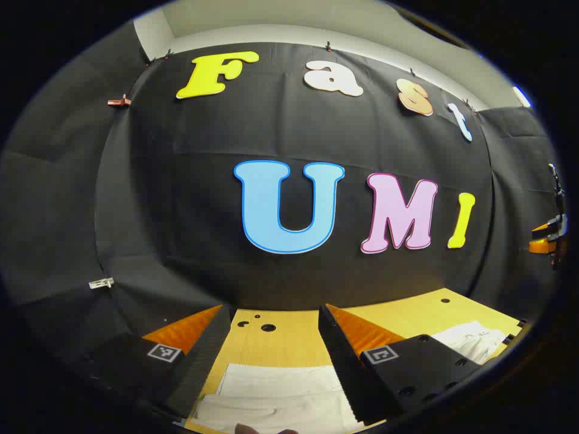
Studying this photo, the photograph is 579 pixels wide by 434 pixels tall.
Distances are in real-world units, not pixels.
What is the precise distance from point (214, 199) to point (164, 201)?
172 mm

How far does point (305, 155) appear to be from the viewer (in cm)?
53.1

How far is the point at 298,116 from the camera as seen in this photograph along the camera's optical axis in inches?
20.64

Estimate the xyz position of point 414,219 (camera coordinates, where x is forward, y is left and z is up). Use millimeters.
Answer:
(569, -436, -8)

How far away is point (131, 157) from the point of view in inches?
17.86

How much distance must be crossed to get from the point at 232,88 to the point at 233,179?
36.9cm

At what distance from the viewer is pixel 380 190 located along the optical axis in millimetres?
548

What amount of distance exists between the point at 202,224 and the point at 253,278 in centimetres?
25.8

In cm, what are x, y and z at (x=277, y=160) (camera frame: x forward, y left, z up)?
(52.4, 3.2, 18.4)

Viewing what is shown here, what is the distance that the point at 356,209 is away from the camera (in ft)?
1.83

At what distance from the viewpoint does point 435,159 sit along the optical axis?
561mm

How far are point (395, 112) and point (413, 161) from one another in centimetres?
22.9

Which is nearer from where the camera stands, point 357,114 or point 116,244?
point 116,244

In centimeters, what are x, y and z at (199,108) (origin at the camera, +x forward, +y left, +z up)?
(48.5, 28.6, 40.8)

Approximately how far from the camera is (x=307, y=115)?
1.728 feet

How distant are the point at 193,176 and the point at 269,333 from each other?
61.6 centimetres

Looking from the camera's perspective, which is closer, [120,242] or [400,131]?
[120,242]

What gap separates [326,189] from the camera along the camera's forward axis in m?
0.54

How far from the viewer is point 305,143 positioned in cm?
53.1

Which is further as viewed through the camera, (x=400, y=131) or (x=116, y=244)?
(x=400, y=131)

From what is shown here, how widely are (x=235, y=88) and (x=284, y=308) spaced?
35.93 inches
